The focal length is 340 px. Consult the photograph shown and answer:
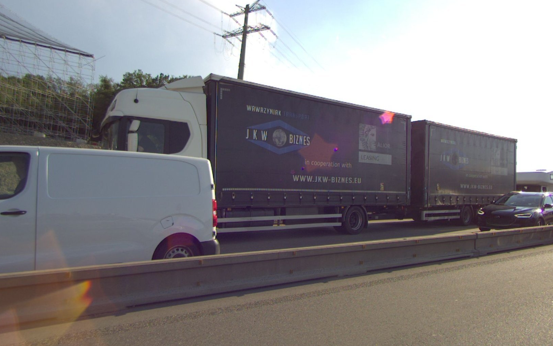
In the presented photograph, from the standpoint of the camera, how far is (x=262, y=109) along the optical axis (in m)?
8.92

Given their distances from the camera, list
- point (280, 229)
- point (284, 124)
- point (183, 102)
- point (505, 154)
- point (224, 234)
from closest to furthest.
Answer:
point (224, 234) < point (183, 102) < point (284, 124) < point (280, 229) < point (505, 154)

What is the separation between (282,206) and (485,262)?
5057 millimetres

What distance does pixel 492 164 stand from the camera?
1607 cm

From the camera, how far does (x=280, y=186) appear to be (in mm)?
9282

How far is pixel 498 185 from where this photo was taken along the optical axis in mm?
16252

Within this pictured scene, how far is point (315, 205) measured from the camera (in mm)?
11061

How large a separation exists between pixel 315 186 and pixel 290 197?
96cm

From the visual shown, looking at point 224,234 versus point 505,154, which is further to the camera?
point 505,154

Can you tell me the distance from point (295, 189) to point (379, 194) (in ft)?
11.2

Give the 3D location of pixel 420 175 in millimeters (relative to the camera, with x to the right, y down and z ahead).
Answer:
(5436, 110, 12895)

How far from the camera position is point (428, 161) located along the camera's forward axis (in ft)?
42.5

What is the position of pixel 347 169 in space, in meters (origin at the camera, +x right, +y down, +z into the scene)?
(2.24, -0.12, 10.63)

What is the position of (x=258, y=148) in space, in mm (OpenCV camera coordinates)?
(-463, -604, 8756)

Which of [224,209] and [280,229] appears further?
[280,229]

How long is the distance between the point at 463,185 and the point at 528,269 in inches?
349

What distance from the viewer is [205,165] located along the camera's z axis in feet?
17.1

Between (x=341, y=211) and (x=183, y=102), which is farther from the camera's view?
(x=341, y=211)

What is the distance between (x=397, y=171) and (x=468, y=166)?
195 inches

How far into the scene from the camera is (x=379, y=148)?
1150 centimetres

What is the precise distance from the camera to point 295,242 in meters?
8.44

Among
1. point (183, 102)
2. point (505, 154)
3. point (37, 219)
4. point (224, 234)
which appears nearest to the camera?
point (37, 219)

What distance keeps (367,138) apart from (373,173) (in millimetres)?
1116
